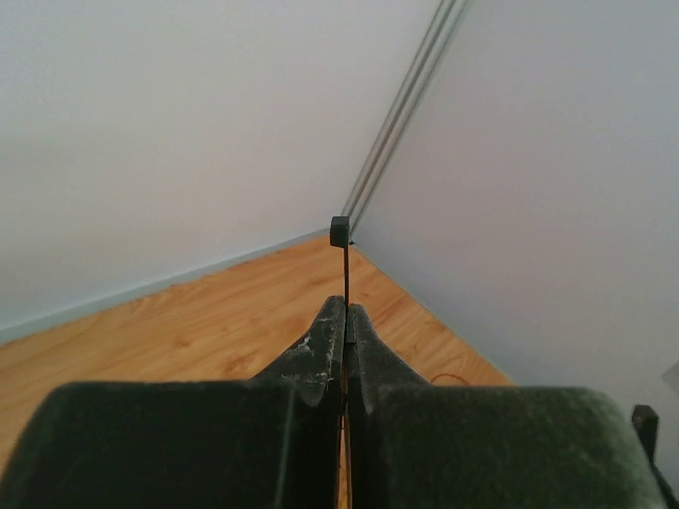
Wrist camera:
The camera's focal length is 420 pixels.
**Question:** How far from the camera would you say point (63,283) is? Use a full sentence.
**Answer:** The z-distance from the camera to point (63,283) is 0.450 m.

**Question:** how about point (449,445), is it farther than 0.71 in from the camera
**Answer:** Yes.

